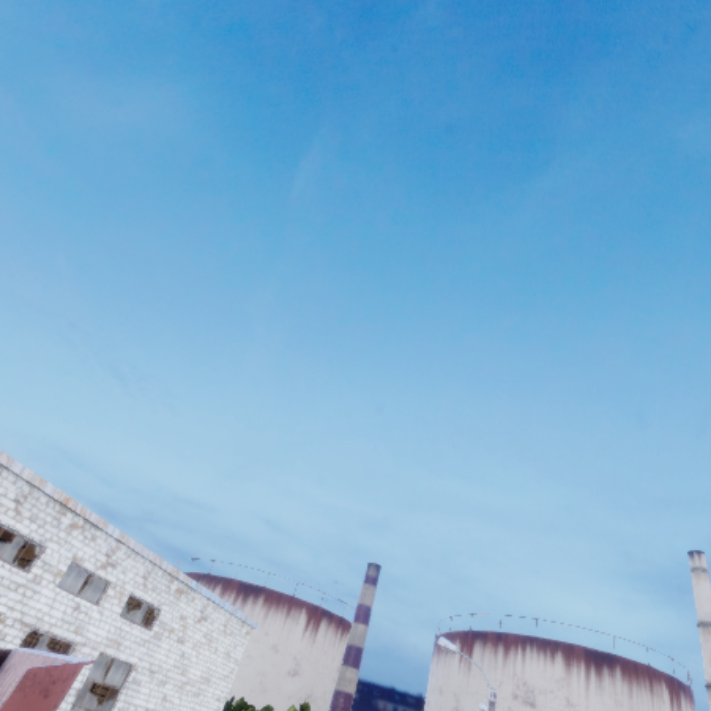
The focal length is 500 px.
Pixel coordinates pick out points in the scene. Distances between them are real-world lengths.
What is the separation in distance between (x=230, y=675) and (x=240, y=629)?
2.62 meters

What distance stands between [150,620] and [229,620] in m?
6.91

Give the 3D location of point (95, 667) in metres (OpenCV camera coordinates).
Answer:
(-13.51, 16.42, 30.21)

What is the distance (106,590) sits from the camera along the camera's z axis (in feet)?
86.4

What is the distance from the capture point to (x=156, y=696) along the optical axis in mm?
29912

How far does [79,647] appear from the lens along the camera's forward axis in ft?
82.5

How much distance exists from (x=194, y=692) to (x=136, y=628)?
7817mm

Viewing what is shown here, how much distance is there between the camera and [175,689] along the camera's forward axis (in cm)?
3126

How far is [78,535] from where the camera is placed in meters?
24.5

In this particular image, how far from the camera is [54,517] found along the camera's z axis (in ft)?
76.8

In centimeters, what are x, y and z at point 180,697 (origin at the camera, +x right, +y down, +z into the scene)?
(-951, 1913, 3169)

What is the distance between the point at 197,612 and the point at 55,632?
32.3ft

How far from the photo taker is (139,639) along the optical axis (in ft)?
93.3

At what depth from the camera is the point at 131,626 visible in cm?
2788

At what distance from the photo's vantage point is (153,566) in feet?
95.0

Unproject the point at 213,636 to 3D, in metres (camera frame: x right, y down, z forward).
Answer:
(-8.38, 17.14, 34.13)

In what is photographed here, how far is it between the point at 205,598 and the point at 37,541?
13.2m

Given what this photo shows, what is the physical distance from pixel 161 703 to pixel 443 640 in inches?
693
